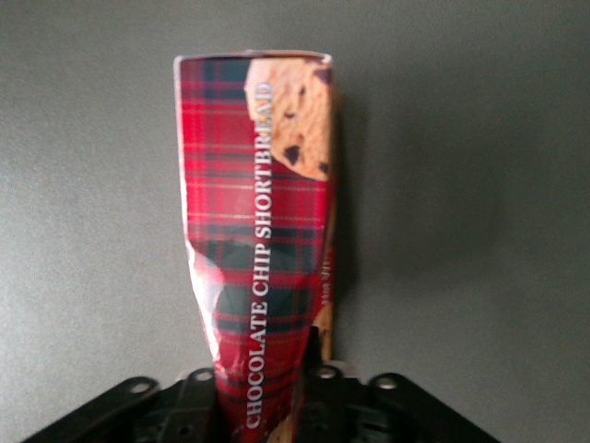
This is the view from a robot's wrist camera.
Report the depth value at the red cookie box at [262, 231]. Use centimeters.
=> 9.8
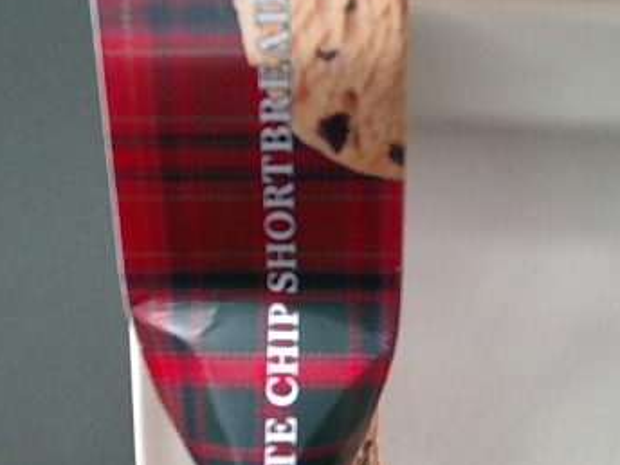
Report the depth value at the box at [264, 249]. Use centimeters.
=> 10.3
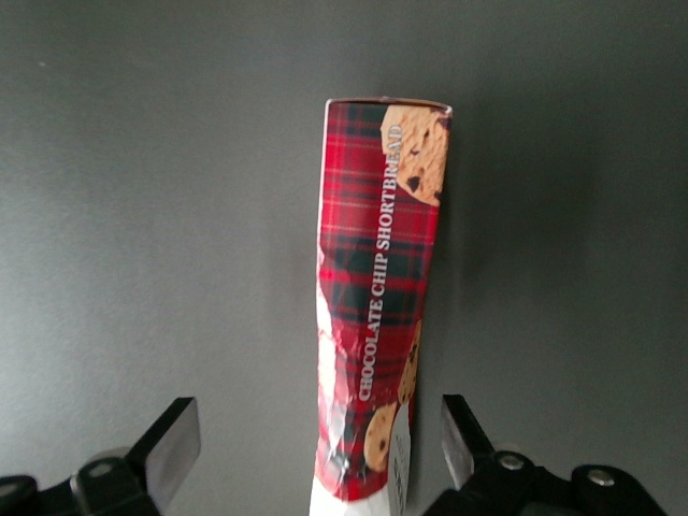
Report the depth value at the long plaid carton at [382, 291]. Use centimeters.
=> 15.6
